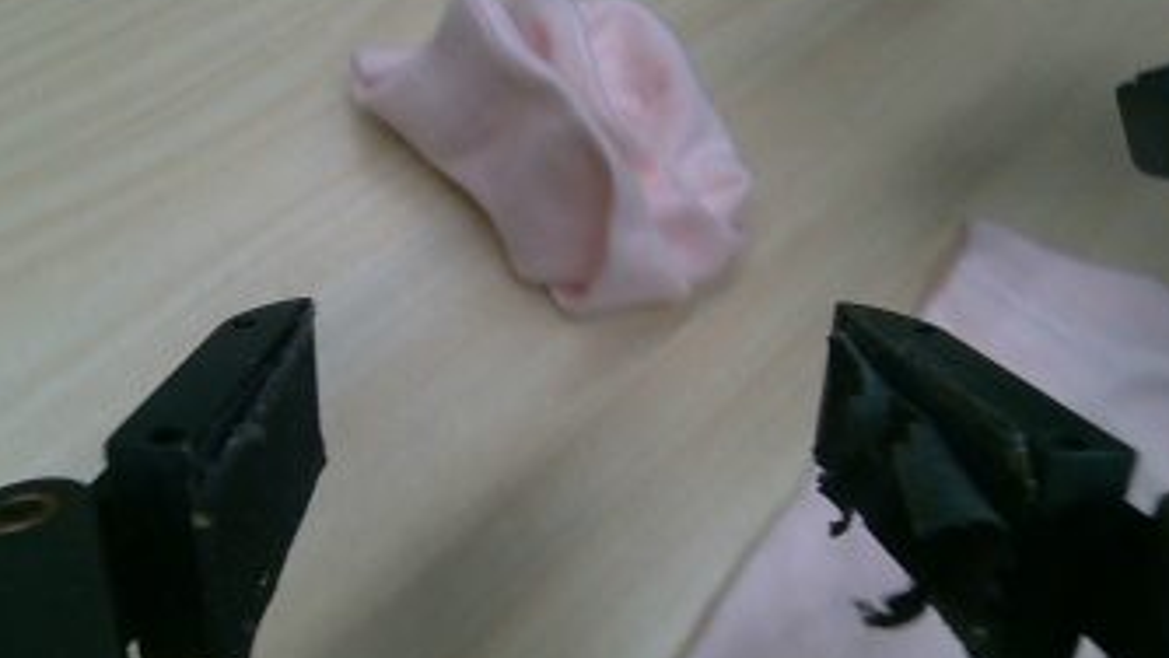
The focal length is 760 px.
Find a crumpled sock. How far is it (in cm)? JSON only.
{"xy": [586, 138], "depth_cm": 14.2}
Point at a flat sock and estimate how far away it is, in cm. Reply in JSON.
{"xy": [1093, 348], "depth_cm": 18.0}
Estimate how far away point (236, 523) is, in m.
0.074
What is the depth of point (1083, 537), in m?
0.065
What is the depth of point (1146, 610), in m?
0.061
